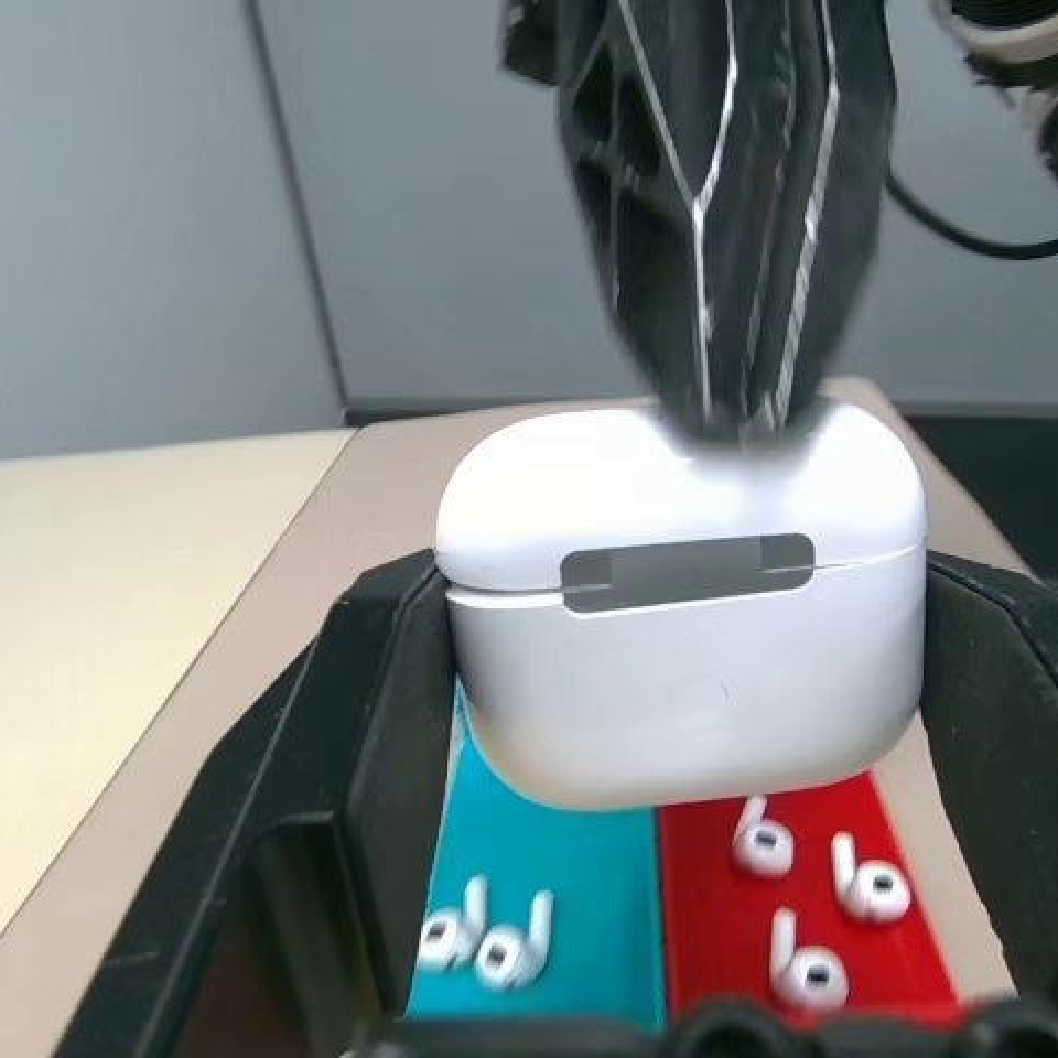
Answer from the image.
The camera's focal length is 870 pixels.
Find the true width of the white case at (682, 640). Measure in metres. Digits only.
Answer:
0.048
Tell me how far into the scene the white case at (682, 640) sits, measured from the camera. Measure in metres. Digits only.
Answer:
0.085
